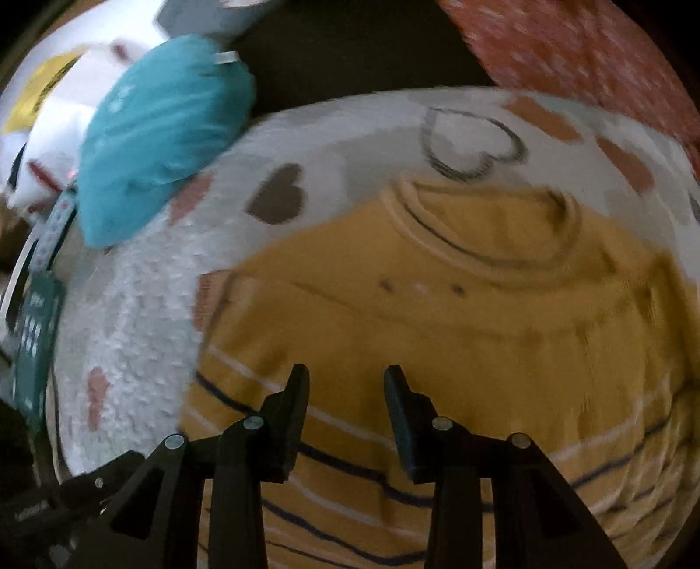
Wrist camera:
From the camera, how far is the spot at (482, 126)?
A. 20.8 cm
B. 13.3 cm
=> A
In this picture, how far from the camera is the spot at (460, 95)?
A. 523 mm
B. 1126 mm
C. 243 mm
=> C
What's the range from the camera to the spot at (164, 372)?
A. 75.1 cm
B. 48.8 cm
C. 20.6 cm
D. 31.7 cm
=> C
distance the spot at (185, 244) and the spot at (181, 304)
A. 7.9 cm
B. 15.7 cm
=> A
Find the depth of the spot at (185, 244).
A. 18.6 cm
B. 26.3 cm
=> B
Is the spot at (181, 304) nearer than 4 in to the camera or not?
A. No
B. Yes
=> A
